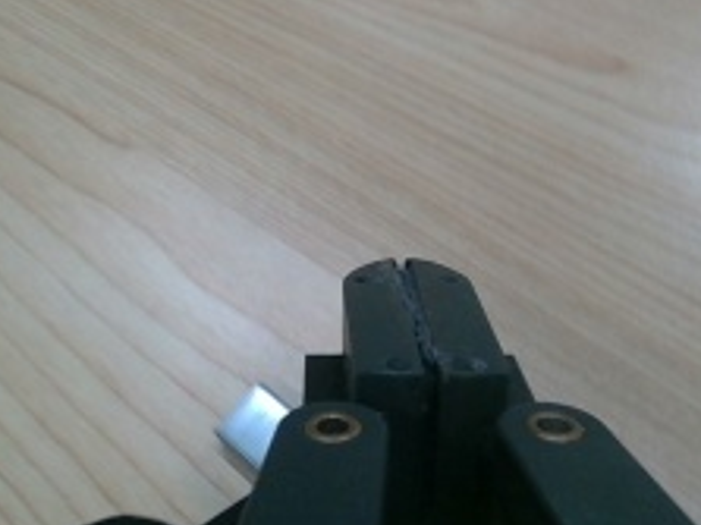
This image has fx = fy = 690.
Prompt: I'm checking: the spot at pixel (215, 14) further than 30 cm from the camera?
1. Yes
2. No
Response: 2

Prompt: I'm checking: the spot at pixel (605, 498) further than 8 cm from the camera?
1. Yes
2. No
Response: 2

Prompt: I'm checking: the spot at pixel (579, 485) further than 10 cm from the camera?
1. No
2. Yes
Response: 1

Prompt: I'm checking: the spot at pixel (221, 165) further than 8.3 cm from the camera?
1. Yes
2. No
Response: 1

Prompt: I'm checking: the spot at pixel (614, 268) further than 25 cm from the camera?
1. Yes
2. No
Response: 2

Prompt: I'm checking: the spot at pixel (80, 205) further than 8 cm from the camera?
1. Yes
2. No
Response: 1

